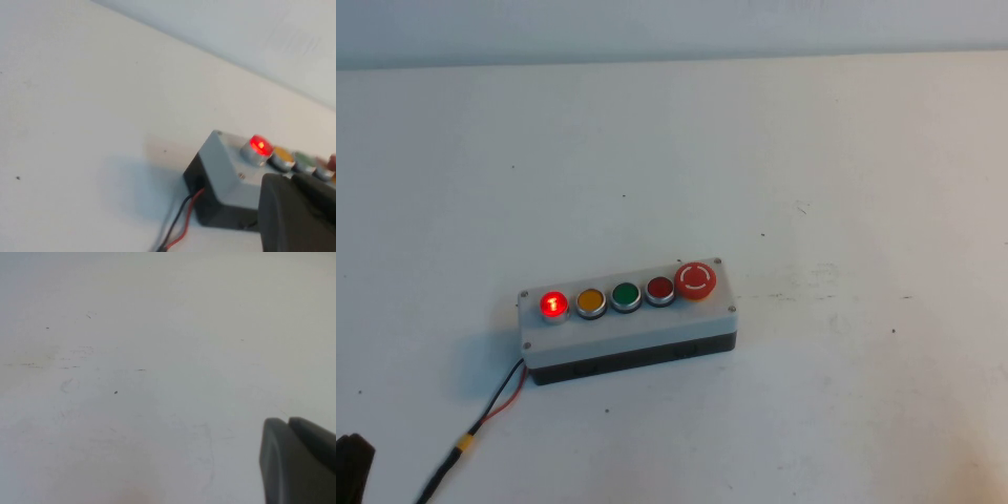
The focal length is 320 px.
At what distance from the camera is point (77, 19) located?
579mm

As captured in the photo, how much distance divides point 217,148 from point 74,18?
408mm

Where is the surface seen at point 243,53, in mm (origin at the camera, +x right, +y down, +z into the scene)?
(176, -183, 767)

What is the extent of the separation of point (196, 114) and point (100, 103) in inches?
6.08

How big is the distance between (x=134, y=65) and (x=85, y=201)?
11.91 inches

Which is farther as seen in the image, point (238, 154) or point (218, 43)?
point (218, 43)

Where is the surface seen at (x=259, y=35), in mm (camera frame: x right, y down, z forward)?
(209, -217, 743)

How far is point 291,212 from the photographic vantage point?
0.09m

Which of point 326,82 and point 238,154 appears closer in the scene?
point 238,154

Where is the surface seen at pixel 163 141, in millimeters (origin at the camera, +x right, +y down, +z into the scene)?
(-7, 15, 392)

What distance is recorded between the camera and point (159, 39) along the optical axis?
2.237ft

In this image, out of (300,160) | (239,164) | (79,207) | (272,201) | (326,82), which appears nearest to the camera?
(272,201)

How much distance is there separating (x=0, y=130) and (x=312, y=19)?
0.68 metres

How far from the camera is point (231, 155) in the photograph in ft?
0.98

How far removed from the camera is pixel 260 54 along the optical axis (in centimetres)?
76.8

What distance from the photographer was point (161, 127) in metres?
0.41

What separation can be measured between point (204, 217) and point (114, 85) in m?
0.23

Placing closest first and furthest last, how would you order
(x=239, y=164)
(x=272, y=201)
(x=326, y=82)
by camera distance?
(x=272, y=201), (x=239, y=164), (x=326, y=82)

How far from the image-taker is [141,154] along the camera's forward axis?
1.156 feet

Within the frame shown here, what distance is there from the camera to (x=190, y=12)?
0.71 m

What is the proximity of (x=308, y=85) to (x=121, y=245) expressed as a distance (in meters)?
0.71

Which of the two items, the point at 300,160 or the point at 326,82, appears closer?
the point at 300,160

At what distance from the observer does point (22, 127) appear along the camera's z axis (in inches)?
12.12
